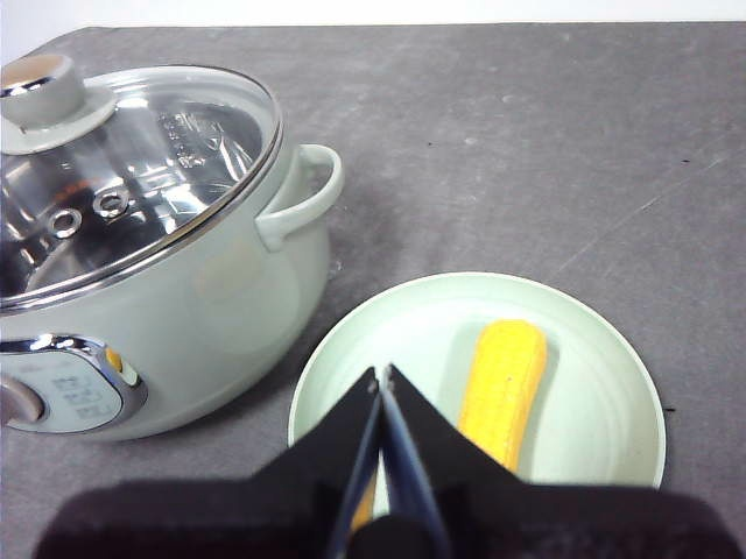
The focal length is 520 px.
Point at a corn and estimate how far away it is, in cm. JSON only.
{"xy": [504, 390], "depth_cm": 27.3}
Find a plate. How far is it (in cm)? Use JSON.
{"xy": [583, 420], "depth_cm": 29.2}
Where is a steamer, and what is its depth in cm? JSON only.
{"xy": [199, 303], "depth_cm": 26.3}
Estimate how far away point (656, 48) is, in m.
0.570
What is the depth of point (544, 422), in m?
0.295
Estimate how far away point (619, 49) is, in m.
0.581
